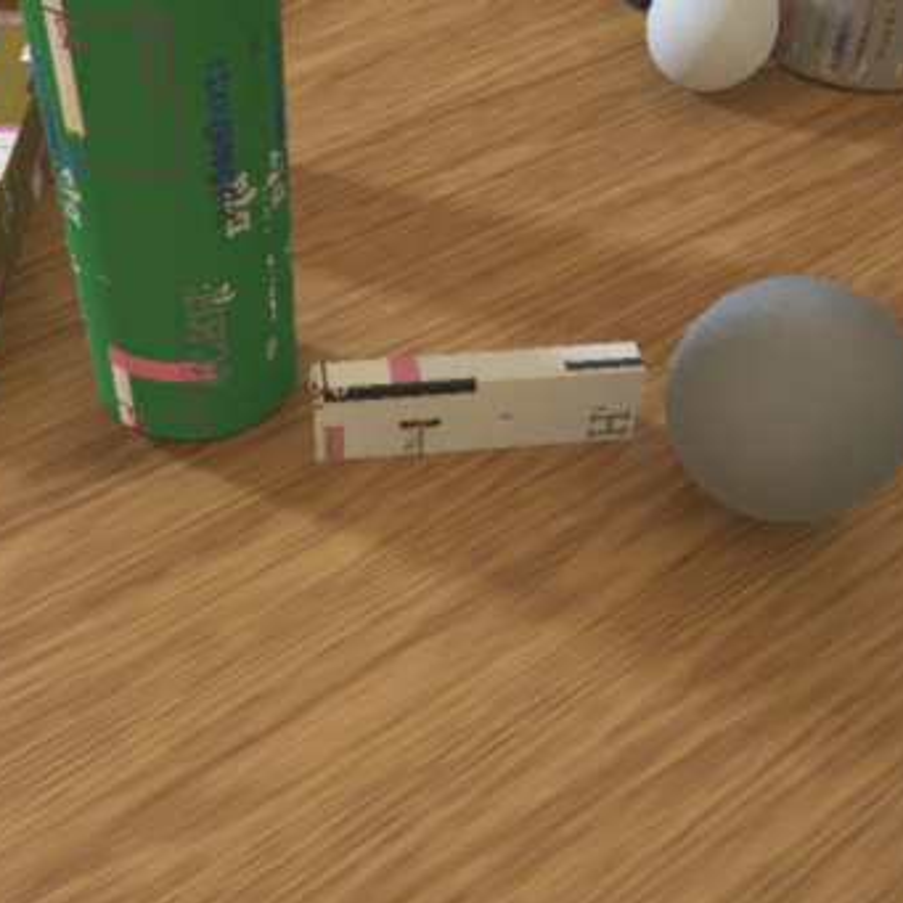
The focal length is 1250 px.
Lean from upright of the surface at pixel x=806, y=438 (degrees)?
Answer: 26 degrees
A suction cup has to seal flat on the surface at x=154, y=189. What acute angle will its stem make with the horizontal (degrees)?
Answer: 0 degrees
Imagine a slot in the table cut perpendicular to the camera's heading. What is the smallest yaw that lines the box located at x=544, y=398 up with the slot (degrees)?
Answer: 9 degrees
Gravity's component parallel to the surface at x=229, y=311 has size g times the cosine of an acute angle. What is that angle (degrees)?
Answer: 0 degrees
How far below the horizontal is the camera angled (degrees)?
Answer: 46 degrees
